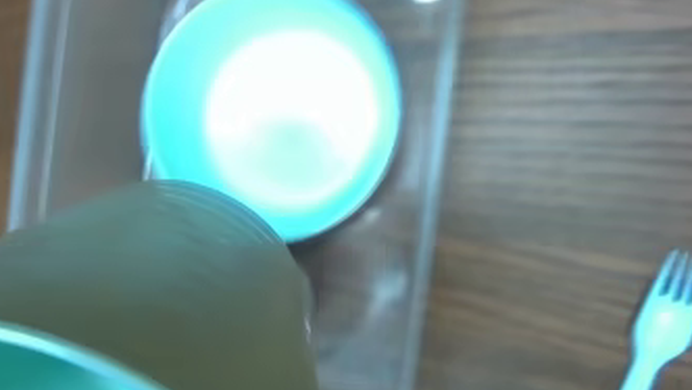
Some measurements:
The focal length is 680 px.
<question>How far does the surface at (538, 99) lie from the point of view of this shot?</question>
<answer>Looks like 35.1 cm.</answer>
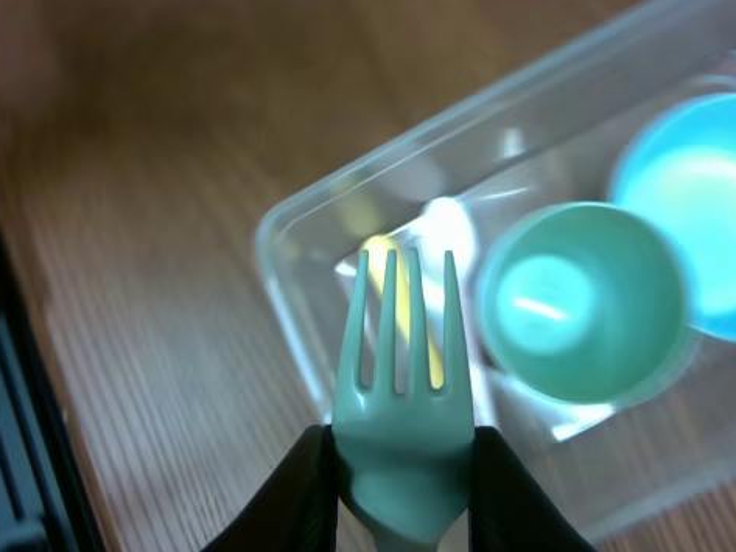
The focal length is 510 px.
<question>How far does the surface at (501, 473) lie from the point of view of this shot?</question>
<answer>Looks like 7.2 cm.</answer>
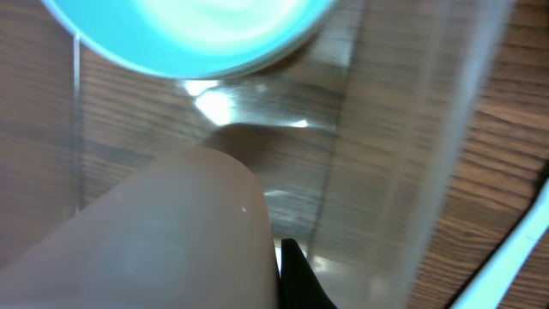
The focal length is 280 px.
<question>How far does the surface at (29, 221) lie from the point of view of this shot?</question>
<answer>Looks like 20.0 cm.</answer>
